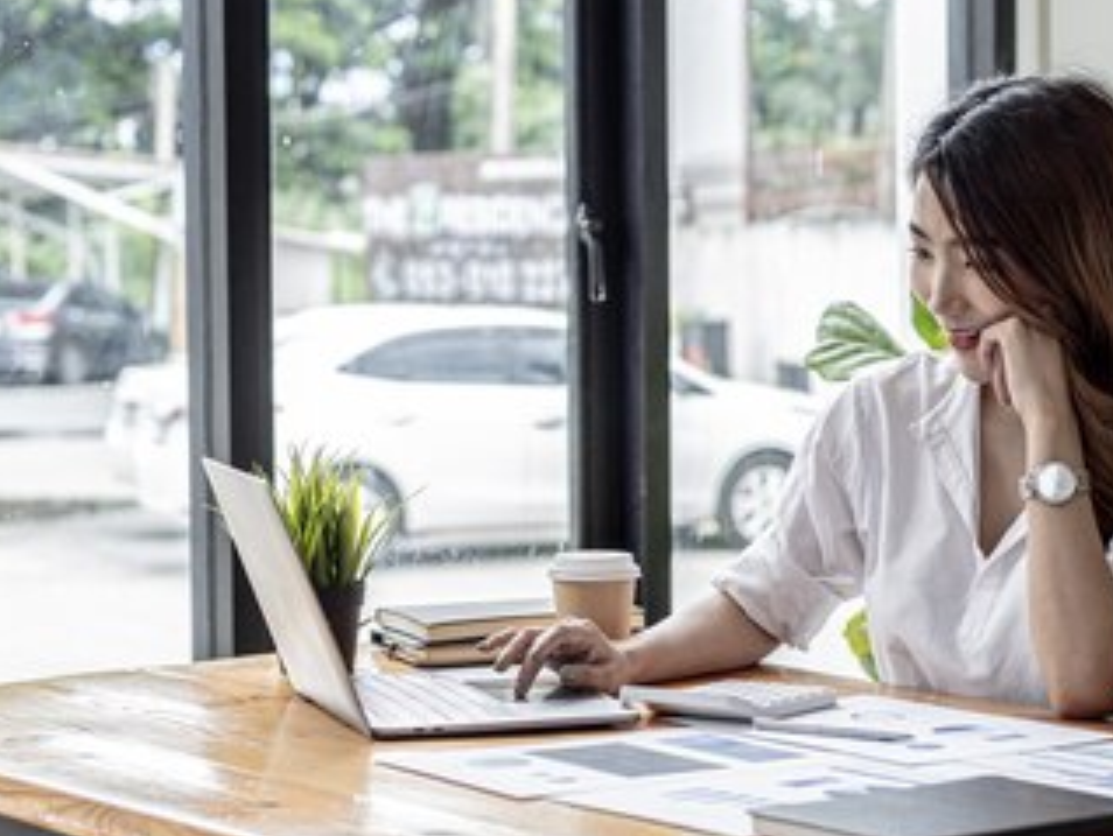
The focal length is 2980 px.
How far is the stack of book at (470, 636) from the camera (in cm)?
294.5
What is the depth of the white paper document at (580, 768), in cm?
229.9
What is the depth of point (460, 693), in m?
2.546
